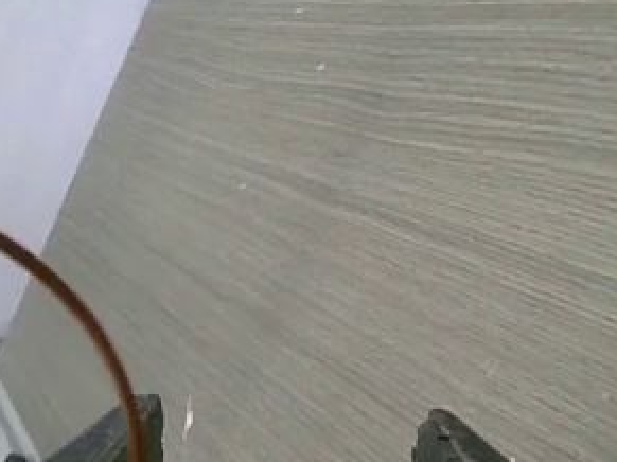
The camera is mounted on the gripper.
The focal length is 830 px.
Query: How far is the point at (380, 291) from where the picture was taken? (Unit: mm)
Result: 325 mm
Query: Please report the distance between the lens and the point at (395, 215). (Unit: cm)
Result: 33.6 cm
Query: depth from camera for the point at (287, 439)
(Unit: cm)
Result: 33.6 cm
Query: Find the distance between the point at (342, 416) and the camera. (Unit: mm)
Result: 315 mm
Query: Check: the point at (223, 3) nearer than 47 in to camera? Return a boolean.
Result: True
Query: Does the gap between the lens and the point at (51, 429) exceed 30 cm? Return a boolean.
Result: True
